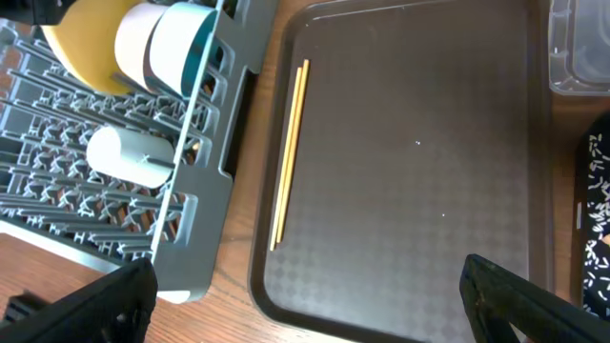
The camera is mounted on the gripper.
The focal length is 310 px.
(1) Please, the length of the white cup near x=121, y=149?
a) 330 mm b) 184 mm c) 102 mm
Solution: c
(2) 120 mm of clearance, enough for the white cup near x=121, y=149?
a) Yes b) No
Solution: a
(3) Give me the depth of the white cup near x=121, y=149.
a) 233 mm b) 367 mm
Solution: b
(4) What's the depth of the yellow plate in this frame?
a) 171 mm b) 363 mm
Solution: b
